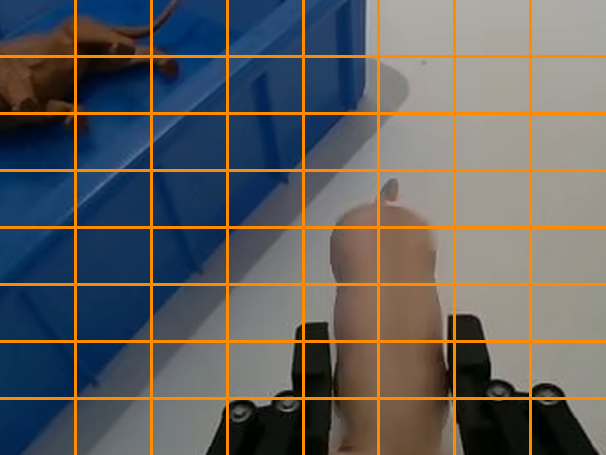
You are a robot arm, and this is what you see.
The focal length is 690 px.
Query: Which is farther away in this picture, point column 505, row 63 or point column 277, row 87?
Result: point column 505, row 63
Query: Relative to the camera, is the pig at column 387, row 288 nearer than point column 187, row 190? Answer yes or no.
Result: yes
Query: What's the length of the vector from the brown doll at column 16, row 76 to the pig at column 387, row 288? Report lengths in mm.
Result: ~173 millimeters
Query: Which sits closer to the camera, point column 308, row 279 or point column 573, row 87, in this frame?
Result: point column 308, row 279
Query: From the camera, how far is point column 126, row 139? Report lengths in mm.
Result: ~181 millimeters
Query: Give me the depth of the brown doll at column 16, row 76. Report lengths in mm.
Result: ~264 millimeters
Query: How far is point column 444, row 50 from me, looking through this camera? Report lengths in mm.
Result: ~302 millimeters
